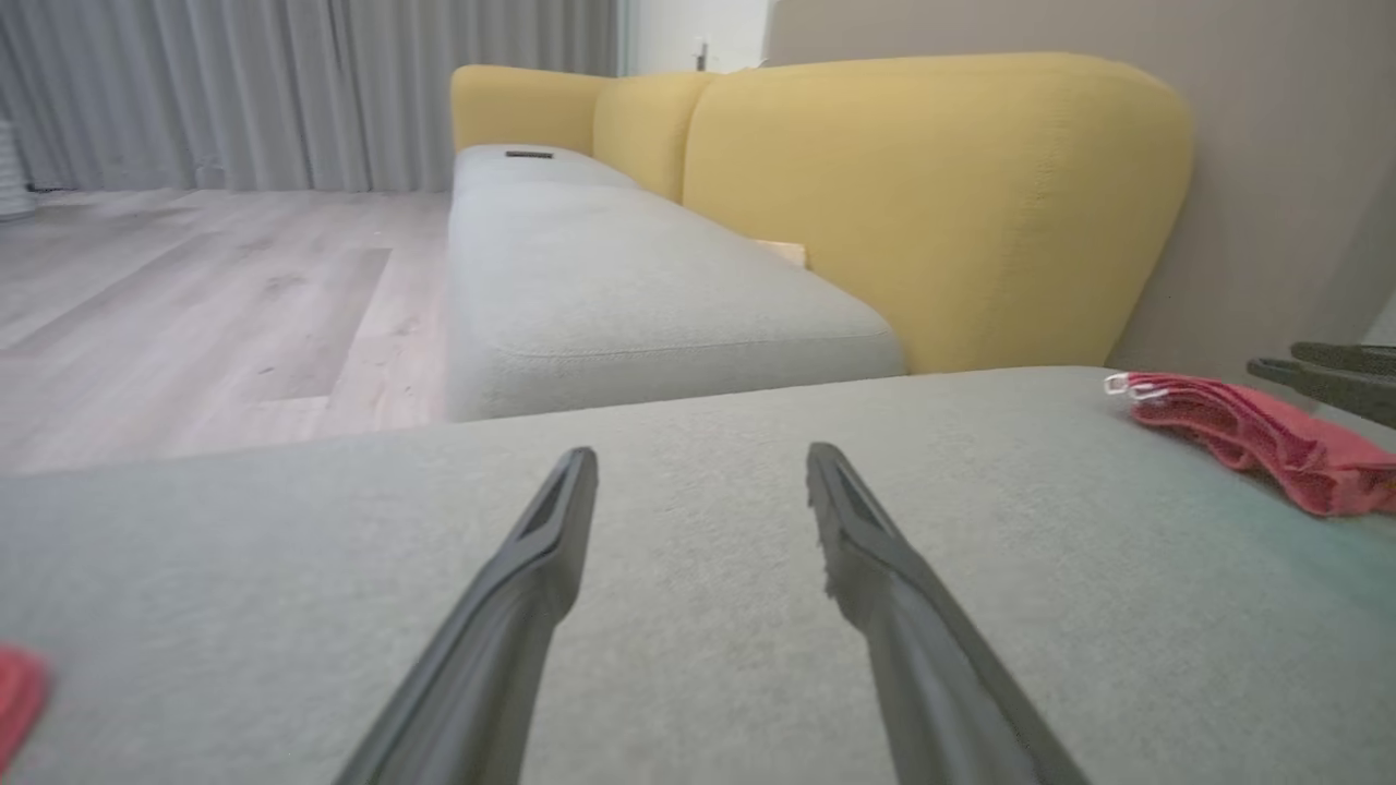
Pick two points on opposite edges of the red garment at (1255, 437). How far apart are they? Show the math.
Physical span: about 5.3 cm
Endpoints: (1239, 470), (1275, 399)
Span in the image = sqrt((1275 - 1239)^2 + (470 - 399)^2) = 80 px
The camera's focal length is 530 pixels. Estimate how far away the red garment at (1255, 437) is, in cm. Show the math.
Distance = focal length * physical span / span in the image = 530 * 5.3 / 80 = 35.1 cm
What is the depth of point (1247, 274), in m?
0.638
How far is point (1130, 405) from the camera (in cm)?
45.4
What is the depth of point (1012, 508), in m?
0.285
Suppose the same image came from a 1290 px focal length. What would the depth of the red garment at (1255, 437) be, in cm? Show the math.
Distance = focal length * physical span / span in the image = 1290 * 5.3 / 80 = 85.5 cm
